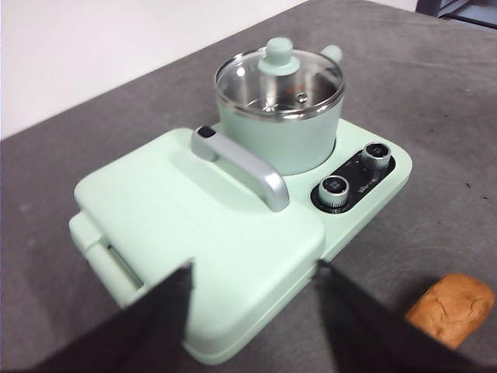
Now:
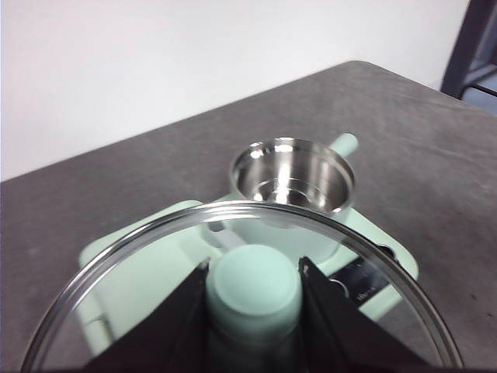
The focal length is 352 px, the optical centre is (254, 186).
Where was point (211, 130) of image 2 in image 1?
[189, 75]
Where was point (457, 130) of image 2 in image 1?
[436, 43]
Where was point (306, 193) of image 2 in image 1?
[293, 105]
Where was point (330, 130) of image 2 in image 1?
hidden
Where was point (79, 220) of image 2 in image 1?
[67, 172]
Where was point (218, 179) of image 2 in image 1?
[204, 117]
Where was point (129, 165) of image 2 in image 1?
[109, 118]
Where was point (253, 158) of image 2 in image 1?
[239, 76]
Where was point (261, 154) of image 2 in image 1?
[245, 71]
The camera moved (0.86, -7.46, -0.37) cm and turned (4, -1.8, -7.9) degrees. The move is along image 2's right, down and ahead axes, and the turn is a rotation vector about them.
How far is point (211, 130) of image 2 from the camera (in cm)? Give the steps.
In image 1: (189, 75)
Lens distortion: small
With the camera's turn undone = (189, 75) rotated by (-4, 1.8, 7.9) degrees = (215, 95)
Parallax in y = 95 - 130 = -35 px
Pixels from centre = 95 - 186 = -91 px
Depth = (focal length * move down - pixels from centre * move ahead) / parallax = (352 * (-7.46) - (-91) * (-0.37)) / (-35) = (-2625.92 - 33.67) / (-35) = -2659.59 / (-35) = 76.0 cm
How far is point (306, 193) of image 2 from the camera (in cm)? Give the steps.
In image 1: (293, 105)
Lens distortion: small
With the camera's turn undone = (293, 105) rotated by (-4, 1.8, 7.9) degrees = (313, 137)
Parallax in y = 137 - 193 = -56 px
Pixels from centre = 137 - 186 = -49 px
Depth = (focal length * move down - pixels from centre * move ahead) / parallax = (352 * (-7.46) - (-49) * (-0.37)) / (-56) = (-2625.92 - 18.13) / (-56) = -2644.05 / (-56) = 47.2 cm
